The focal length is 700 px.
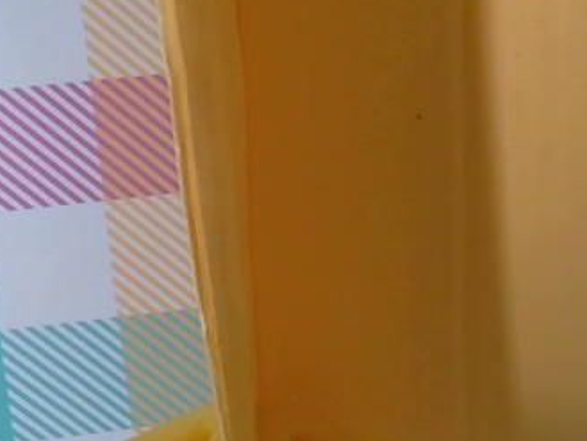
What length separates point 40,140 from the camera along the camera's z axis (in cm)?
49.3

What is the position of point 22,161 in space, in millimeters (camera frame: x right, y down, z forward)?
(-196, -42, 493)

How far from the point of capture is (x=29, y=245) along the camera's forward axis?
0.50 meters

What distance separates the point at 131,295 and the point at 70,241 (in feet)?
0.20

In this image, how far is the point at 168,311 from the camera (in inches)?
20.64

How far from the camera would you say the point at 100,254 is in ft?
1.68

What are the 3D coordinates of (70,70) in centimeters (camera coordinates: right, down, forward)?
(-16.0, -10.8, 48.9)

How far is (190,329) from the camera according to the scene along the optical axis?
52.9cm

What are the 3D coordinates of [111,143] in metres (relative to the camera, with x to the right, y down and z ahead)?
(-0.132, -0.056, 0.501)

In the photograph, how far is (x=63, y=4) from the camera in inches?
18.96

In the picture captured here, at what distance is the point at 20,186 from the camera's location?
1.626 ft

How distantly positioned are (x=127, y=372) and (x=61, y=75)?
0.23 meters

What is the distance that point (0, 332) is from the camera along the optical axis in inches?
20.02

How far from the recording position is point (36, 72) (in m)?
0.49
